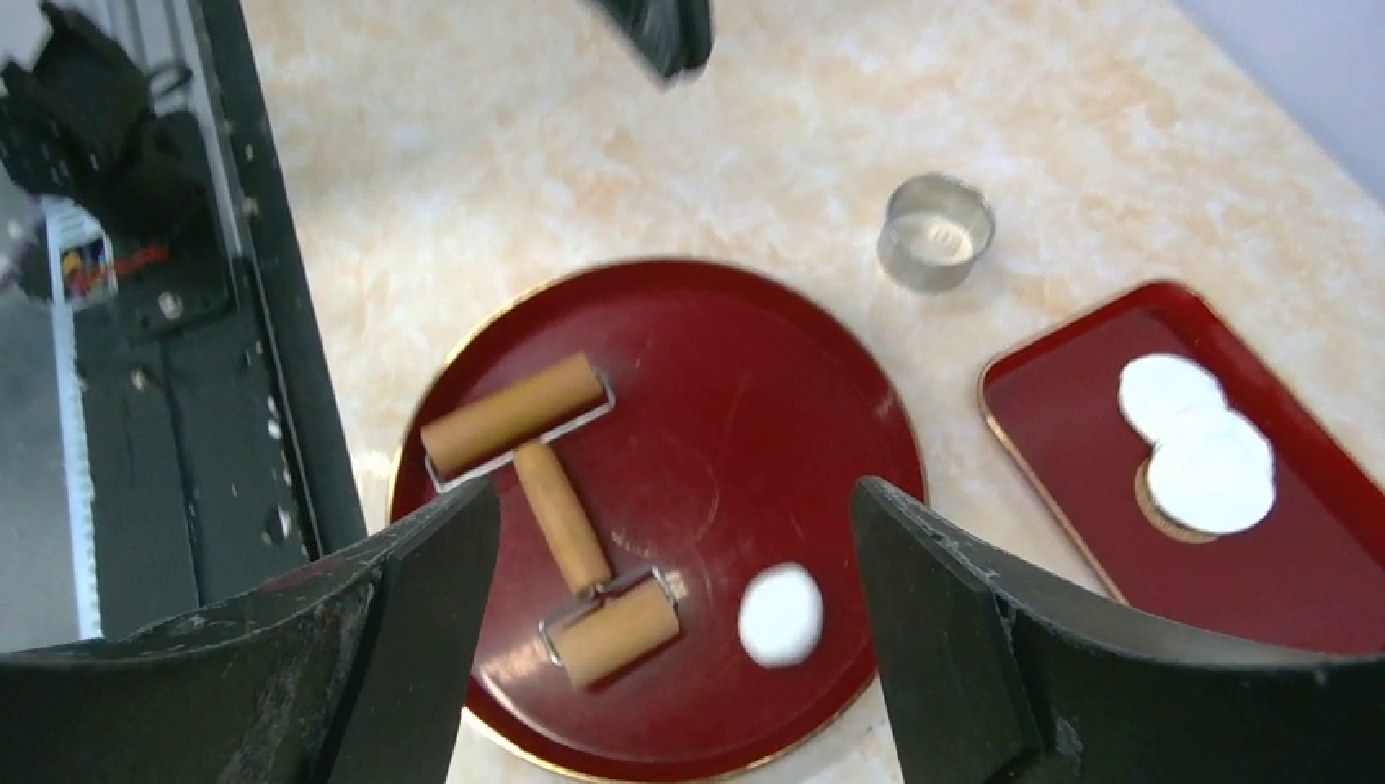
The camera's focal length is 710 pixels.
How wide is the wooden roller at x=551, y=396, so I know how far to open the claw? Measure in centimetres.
3.1 cm

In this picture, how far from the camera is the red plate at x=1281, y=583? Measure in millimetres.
386 mm

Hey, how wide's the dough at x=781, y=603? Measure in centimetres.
4.4 cm

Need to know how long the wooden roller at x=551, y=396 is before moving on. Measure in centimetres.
10.6 cm

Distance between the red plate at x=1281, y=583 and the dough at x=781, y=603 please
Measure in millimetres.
280 mm

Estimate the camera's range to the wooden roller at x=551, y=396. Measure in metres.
0.418 m

